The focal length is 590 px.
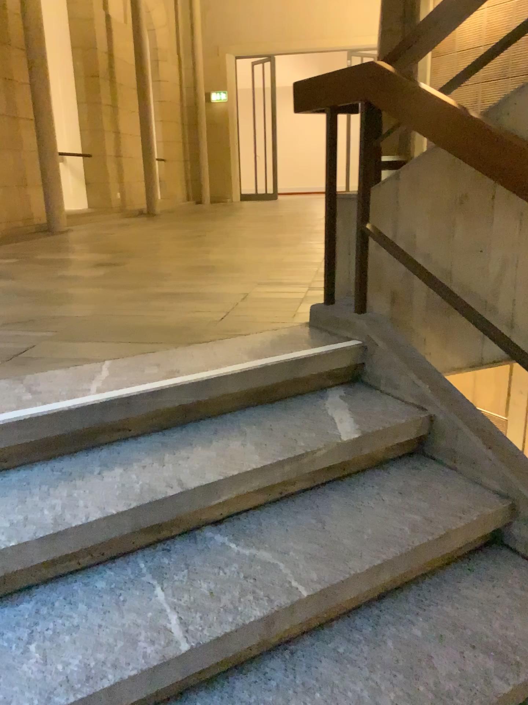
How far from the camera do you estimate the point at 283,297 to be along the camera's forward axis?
284 cm

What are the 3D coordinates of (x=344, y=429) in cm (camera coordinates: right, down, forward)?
(25, 26, 178)

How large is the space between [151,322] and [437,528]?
1.43 m

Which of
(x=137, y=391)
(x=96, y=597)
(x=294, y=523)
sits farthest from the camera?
(x=137, y=391)

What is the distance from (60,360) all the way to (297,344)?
82 cm

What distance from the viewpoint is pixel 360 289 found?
87.8 inches

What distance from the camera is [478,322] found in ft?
6.24

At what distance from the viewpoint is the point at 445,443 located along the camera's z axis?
6.09ft

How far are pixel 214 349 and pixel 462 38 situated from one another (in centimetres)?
372

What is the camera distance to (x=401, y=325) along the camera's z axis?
2.25 meters

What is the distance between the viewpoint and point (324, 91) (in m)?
2.09

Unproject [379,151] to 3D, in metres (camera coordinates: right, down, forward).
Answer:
(0.41, -0.67, 2.04)

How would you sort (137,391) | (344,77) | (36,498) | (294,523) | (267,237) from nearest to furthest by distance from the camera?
(36,498), (294,523), (137,391), (344,77), (267,237)

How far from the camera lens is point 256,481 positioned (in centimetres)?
159

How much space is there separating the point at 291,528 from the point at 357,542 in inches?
7.0

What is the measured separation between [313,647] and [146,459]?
0.63 meters

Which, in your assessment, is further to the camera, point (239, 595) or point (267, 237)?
point (267, 237)

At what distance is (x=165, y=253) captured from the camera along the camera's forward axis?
4383mm

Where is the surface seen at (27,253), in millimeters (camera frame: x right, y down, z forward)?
(-1872, -726, 4664)

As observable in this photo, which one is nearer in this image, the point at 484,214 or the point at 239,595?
the point at 239,595

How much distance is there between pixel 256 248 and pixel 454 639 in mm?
3416

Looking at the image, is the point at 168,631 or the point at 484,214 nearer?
the point at 168,631

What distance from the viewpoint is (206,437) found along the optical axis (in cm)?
173
